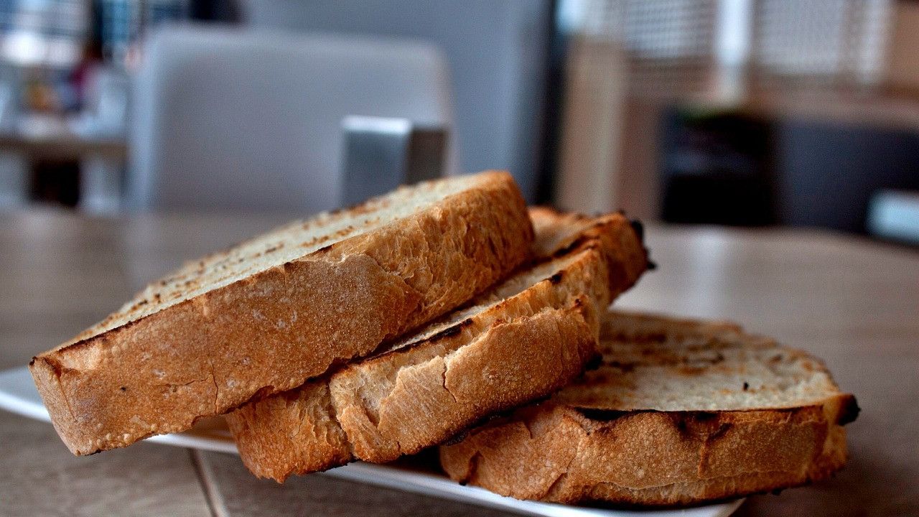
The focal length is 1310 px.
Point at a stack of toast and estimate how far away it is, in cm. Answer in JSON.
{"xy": [455, 358], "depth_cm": 28.6}
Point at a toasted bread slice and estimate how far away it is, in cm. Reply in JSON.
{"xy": [281, 308], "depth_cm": 28.8}
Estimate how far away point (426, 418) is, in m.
0.286
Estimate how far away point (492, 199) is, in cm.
31.3
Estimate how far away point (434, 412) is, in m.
0.286
